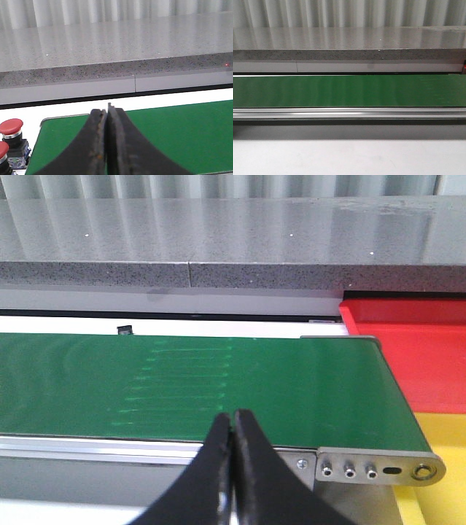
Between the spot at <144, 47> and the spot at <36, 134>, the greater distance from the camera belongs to the spot at <144, 47>.
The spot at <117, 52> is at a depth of 62.7 centimeters.
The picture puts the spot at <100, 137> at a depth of 8.7 centimeters.
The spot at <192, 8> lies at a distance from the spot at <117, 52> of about 61.6 centimeters.
